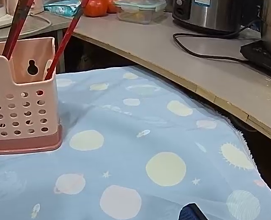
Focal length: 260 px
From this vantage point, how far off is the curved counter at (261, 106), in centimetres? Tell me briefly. About 45.2 centimeters from the camera.
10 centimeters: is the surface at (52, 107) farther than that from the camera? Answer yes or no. yes
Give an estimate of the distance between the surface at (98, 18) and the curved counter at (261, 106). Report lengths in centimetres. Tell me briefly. Straight line: 64.9 centimeters.
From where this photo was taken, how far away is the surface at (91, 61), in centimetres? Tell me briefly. Somewhere near 94.2 centimeters.
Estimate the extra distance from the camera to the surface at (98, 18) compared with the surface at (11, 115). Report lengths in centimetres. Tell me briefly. Depth difference is 57.7 centimeters.
